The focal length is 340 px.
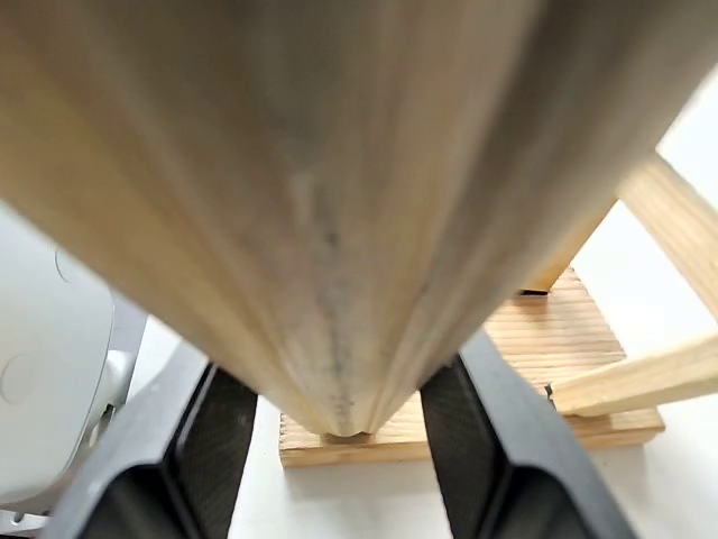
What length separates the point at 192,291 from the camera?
44mm

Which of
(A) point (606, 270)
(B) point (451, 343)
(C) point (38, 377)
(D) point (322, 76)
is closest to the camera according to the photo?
(D) point (322, 76)

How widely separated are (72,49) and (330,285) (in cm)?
3.1

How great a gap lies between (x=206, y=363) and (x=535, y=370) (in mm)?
212

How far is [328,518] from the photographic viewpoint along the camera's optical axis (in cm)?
19.4

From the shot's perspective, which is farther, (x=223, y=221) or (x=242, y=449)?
(x=242, y=449)

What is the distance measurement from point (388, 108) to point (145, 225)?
0.088 feet

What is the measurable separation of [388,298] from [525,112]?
0.03m

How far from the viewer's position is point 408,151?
0.102 feet

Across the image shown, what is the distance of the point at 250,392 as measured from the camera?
0.272 feet

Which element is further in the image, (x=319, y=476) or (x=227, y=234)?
(x=319, y=476)

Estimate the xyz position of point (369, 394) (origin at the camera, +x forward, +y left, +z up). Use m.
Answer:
(0.080, -0.004, -0.025)

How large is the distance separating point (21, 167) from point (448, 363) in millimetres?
71

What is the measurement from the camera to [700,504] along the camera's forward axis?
0.20 m

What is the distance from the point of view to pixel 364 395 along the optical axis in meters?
0.08

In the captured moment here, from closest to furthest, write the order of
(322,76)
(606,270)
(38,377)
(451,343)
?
1. (322,76)
2. (451,343)
3. (38,377)
4. (606,270)

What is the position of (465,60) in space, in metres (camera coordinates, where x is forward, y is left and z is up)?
(0.026, -0.009, 0.018)

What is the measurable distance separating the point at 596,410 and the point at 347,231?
216 mm

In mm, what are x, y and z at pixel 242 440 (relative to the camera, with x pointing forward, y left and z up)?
(80, 25, -36)

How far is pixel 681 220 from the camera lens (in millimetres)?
153

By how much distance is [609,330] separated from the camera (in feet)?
0.77

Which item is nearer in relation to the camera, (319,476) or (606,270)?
(319,476)

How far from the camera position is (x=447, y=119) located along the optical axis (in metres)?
0.03
